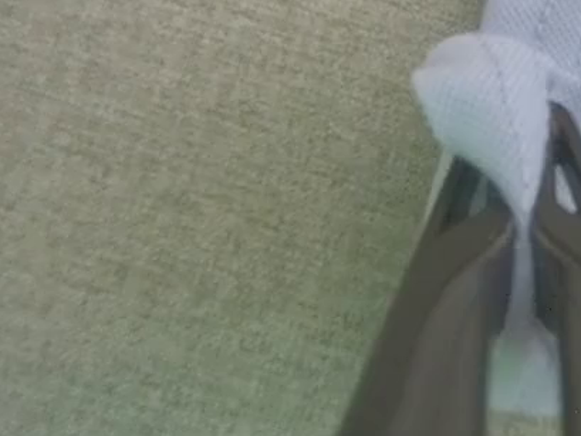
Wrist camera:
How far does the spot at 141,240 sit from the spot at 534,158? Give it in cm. 6.6 cm
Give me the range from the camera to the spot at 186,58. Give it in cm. 12.1 cm
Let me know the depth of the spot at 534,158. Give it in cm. 8.3 cm
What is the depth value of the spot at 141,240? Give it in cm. 12.3 cm
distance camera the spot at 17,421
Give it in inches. 5.0 in
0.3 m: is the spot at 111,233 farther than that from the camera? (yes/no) no
